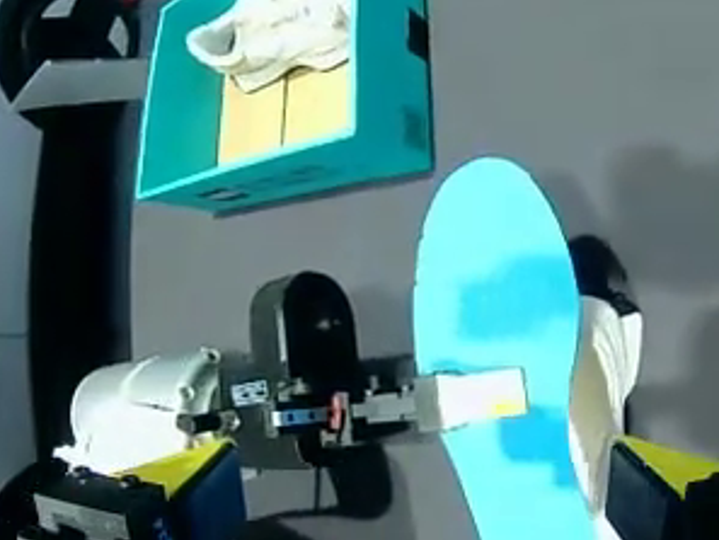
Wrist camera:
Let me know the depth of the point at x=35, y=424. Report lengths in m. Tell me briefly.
Measured from the camera, the point at x=35, y=424 is 2.120 metres away.

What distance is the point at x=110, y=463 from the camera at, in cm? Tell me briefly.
From where the picture was taken, the point at x=110, y=463 is about 34.0 centimetres away.

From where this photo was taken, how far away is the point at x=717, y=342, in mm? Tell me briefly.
The point at x=717, y=342 sits 360 millimetres from the camera.

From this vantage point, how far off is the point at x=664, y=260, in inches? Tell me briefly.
The point at x=664, y=260 lies at roughly 15.5 inches from the camera.

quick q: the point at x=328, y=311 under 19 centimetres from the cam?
Nope

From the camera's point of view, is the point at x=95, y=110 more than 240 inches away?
Nope

